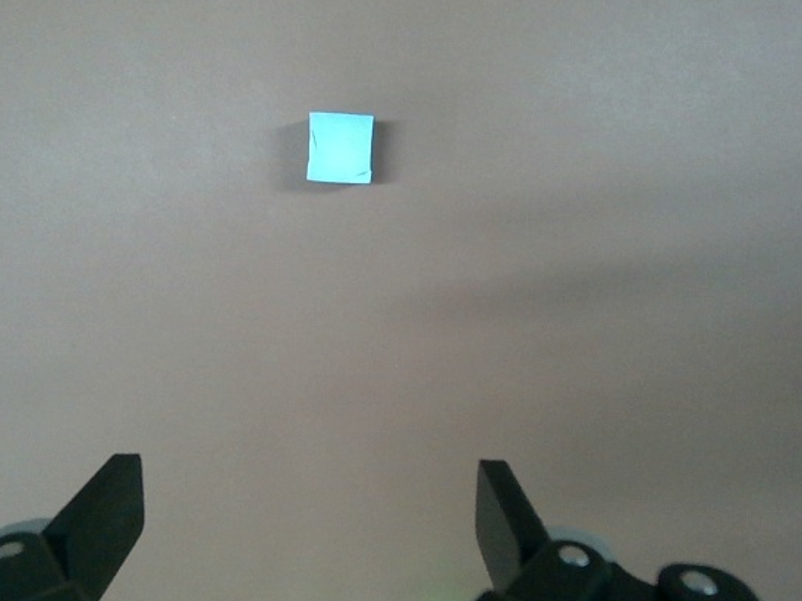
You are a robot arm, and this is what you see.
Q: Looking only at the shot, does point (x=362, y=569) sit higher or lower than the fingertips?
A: Lower
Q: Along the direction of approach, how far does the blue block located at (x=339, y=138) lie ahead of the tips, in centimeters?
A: About 39.3 cm
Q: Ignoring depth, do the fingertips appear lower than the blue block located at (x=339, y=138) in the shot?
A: Yes
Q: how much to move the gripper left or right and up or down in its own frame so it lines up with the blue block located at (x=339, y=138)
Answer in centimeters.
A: Right 0.3 cm; up 16.1 cm
